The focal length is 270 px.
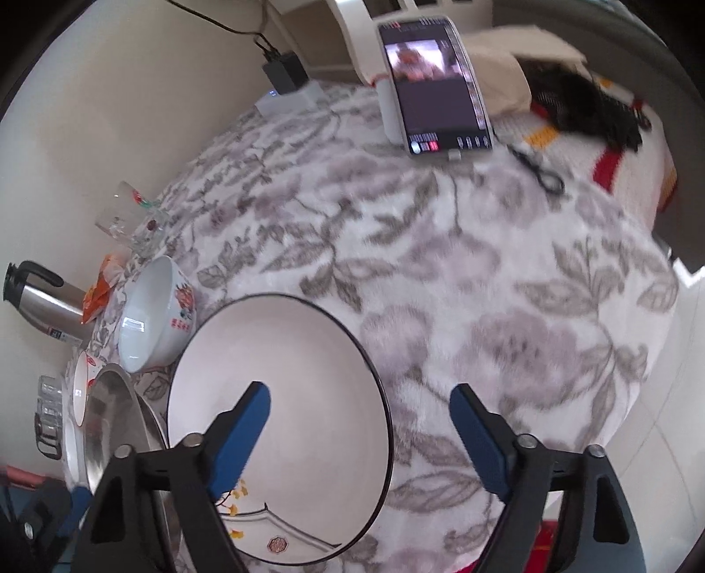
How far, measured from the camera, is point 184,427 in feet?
0.57

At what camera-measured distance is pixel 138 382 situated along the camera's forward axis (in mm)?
243

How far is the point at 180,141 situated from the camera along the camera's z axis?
1.302 feet

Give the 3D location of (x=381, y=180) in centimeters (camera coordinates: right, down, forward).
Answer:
(2.0, -11.0, 21.0)

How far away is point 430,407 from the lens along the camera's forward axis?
0.471 feet

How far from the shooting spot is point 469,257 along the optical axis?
0.17 m

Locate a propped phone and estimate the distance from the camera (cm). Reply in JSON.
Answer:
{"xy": [435, 83], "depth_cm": 16.3}

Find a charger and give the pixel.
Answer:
[287, 74]

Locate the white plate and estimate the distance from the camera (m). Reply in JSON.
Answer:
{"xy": [282, 423], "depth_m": 0.168}

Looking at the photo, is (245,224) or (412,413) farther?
(245,224)

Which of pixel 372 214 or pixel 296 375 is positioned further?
pixel 372 214

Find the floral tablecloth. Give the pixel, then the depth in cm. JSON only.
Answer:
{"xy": [484, 287], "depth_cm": 15.5}

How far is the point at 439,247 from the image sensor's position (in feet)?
0.57

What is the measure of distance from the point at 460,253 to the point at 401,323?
0.06m

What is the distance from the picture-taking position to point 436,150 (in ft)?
0.61

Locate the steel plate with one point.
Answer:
(115, 423)

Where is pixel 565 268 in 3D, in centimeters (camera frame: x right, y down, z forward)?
(13.8, -2.8, 13.9)

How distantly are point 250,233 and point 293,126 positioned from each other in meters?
0.19

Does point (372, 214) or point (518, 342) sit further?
point (372, 214)

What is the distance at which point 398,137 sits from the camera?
19.8 cm

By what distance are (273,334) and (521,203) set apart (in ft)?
0.68

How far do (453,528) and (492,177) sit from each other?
24.6 cm
